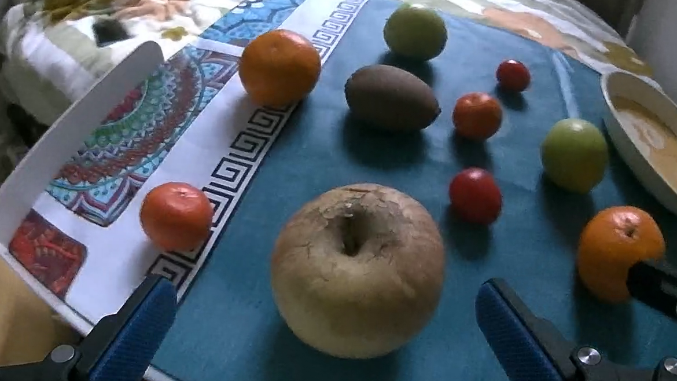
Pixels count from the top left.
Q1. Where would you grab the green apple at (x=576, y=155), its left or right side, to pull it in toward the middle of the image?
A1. left

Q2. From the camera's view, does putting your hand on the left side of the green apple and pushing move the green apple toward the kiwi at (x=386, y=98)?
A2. no

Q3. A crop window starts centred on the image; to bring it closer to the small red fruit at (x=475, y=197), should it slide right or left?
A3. right

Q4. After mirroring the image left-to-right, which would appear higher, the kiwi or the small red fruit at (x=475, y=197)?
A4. the kiwi

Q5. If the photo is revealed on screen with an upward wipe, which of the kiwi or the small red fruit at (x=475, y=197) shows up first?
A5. the small red fruit

